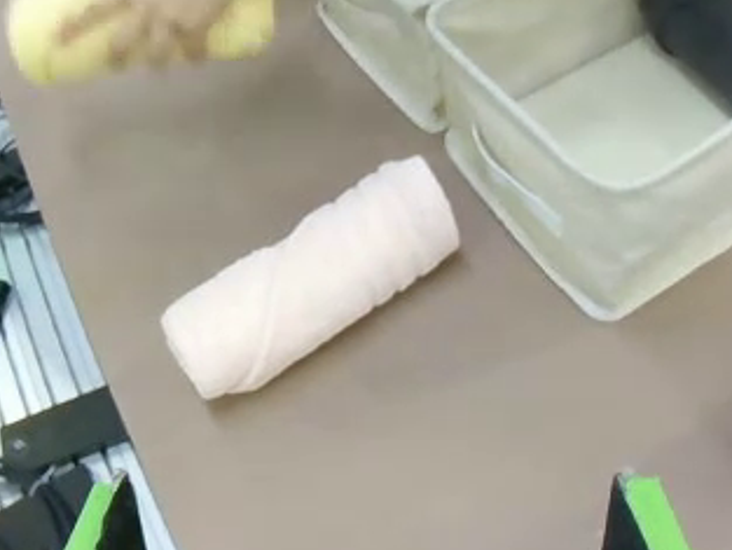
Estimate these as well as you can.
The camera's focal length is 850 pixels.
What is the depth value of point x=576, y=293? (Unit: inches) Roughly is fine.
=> 23 inches
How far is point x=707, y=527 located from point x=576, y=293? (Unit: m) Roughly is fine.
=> 0.19 metres
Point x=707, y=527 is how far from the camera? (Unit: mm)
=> 495 millimetres
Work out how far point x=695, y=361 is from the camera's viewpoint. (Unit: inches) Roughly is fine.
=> 22 inches
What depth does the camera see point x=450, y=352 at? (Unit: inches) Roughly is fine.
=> 23 inches
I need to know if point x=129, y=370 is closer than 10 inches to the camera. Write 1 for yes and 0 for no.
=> 0
